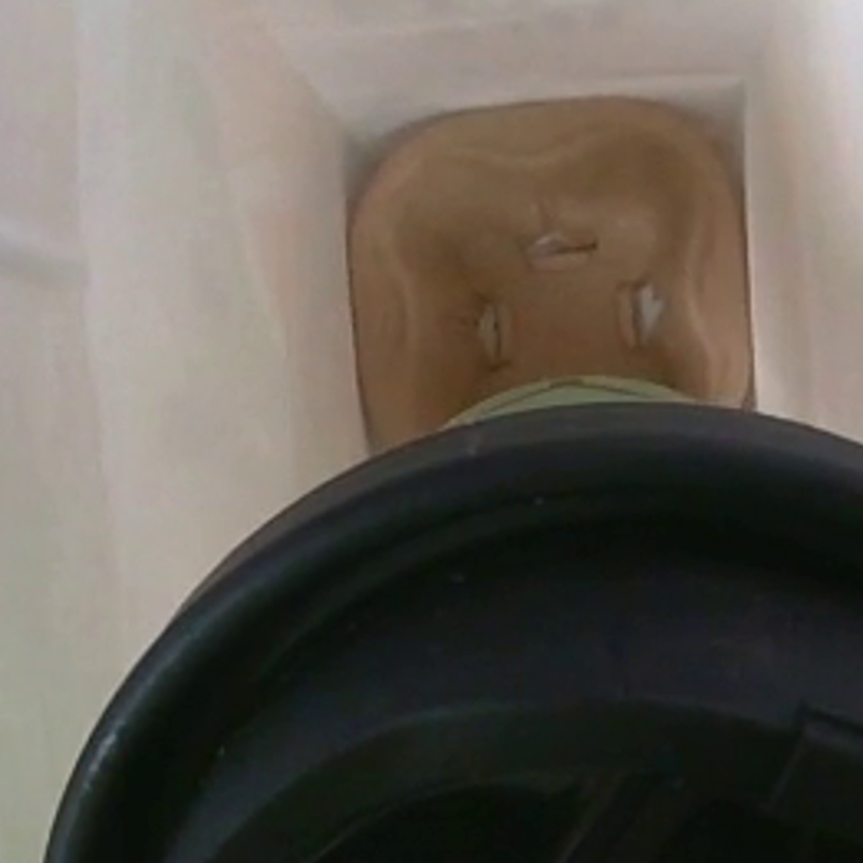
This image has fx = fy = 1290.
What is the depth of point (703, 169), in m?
0.33
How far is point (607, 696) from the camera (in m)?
0.07
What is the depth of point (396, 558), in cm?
8.6
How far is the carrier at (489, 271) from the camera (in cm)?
33.2
